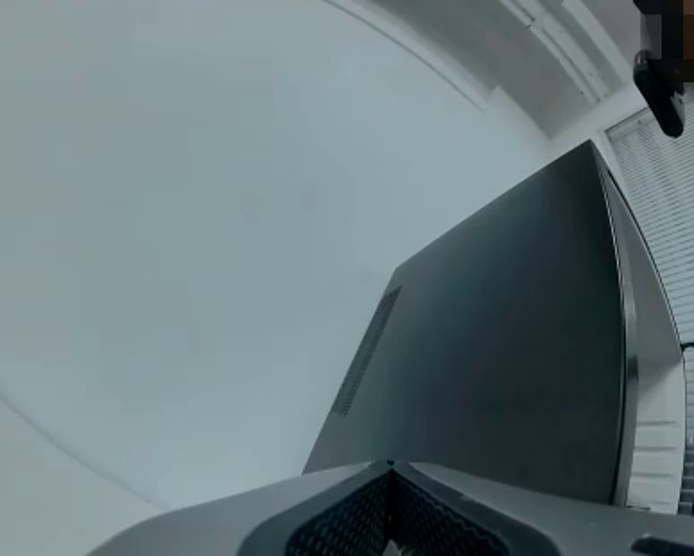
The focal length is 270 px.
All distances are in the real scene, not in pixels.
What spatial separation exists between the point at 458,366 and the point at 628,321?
115 mm

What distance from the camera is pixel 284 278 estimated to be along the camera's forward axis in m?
0.416

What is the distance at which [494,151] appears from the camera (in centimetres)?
84.4

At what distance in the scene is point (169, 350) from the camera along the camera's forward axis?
1.067 feet

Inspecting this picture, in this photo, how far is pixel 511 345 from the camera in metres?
0.143

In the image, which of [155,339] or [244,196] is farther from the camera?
[244,196]

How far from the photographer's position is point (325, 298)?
426 mm

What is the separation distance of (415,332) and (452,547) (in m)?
0.222

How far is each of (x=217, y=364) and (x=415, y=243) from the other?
409 mm

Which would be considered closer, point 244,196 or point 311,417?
point 311,417

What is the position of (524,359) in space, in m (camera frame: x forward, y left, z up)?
(0.128, -0.100, -0.044)

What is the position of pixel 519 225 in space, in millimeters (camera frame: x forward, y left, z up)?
(212, -149, 52)

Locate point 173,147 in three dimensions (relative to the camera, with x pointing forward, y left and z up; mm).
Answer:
(435, 304, 233)

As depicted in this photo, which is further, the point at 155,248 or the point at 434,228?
the point at 434,228

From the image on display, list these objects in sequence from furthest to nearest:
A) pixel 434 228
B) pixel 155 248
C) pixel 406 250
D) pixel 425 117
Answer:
pixel 425 117, pixel 434 228, pixel 406 250, pixel 155 248

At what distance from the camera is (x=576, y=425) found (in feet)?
0.260

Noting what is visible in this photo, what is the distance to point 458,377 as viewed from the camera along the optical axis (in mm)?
170

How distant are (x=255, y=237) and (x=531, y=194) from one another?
0.374m

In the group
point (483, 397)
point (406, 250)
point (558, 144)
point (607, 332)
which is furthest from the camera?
point (558, 144)

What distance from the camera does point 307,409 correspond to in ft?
1.146

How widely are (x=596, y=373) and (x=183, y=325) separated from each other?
1.383ft

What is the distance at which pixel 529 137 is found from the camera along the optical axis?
1.092 m

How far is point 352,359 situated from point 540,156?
1296mm
